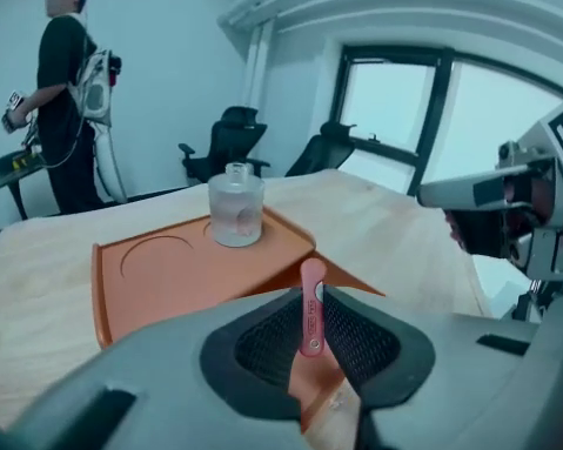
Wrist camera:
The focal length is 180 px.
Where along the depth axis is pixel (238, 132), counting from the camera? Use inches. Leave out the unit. 48.8
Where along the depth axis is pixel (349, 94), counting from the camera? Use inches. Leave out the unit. 50.6
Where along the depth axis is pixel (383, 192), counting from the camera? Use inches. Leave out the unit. 28.7
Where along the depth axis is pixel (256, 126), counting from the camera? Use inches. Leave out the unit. 51.5
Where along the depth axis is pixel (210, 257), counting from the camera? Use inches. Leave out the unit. 7.7
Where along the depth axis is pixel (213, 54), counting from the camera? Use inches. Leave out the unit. 51.2
